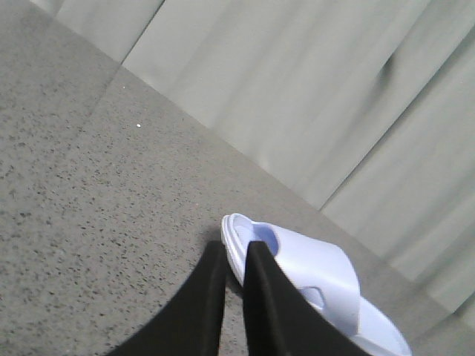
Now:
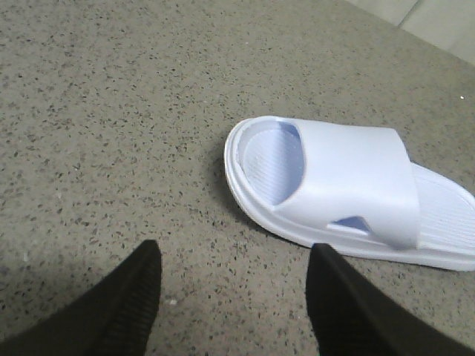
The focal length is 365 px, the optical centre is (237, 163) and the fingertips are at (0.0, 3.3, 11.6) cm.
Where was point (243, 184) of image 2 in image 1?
[237, 244]
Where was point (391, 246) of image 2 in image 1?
[339, 322]
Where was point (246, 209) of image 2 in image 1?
[236, 266]
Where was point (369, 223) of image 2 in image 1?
[323, 295]
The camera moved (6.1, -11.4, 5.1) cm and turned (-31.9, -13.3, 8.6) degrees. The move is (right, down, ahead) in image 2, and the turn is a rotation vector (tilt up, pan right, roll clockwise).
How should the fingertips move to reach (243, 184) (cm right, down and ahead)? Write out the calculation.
In image 1: (237, 244)
Lens distortion: small
Corrected for the turn = (237, 244) rotated by (31.9, 13.3, -8.6) degrees = (324, 26)
Disparity in y = 26 − 184 = -158 px
Pixels from centre = 26 − 163 = -137 px
Depth = (focal length × move down − pixels from centre × move ahead) ÷ disparity = (365 × (-11.4) − (-137) × 5.1) ÷ (-158) = (-4161 − (-698.7)) ÷ (-158) = -3462.3 ÷ (-158) = 21.9 cm
Right of the camera = (x − centre x) × depth ÷ focal length = (243 − 237) × 21.9 ÷ 365 = 0.4 cm
Down from the camera = (y − centre y) × depth ÷ focal length = (184 − 163) × 21.9 ÷ 365 = 1.3 cm
From the fingertips = (right, down, depth) − fingertips = (0.4, 1.3, 21.9) − (0.0, 3.3, 11.6) = (0.4, -2.0, 10.3) cm
Between the fingers? no
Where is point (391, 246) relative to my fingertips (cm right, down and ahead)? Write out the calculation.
In image 1: (339, 322)
Lens distortion: small
Corrected for the turn = (339, 322) rotated by (31.9, 13.3, -8.6) degrees = (438, 90)
Disparity in y = 90 − 246 = -156 px
Pixels from centre = 90 − 163 = -73 px
Depth = (focal length × move down − pixels from centre × move ahead) ÷ disparity = (365 × (-11.4) − (-73) × 5.1) ÷ (-156) = (-4161 − (-372.3)) ÷ (-156) = -3788.7 ÷ (-156) = 24.3 cm
Right of the camera ≈ 10.1 cm
Down from the camera ≈ 5.5 cm
From the fingertips = (right, down, depth) − fingertips = (10.1, 5.5, 24.3) − (0.0, 3.3, 11.6) = (10.1, 2.2, 12.7) cm
Between the fingers? no
